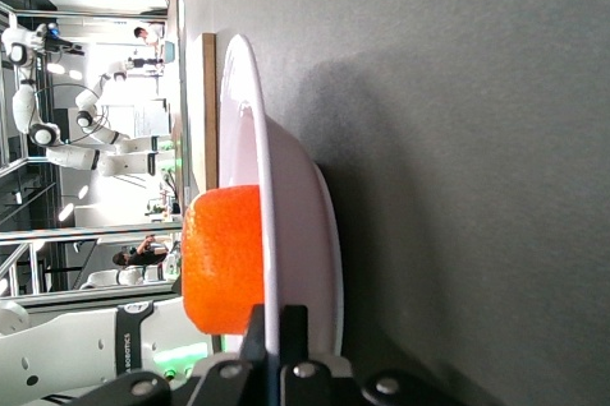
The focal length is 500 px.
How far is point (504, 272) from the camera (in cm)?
10.5
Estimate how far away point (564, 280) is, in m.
0.09
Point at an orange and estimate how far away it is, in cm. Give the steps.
Pixel: (223, 248)
Edges: (222, 188), (222, 333)
Apparent span = 333 - 188 = 145 px
Actual span: about 5.9 cm
Distance = focal length * actual span / apparent span = 500 * 5.9 / 145 = 20.3 cm
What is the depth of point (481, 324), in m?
0.11
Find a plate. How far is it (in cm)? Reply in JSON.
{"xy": [260, 155], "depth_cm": 15.7}
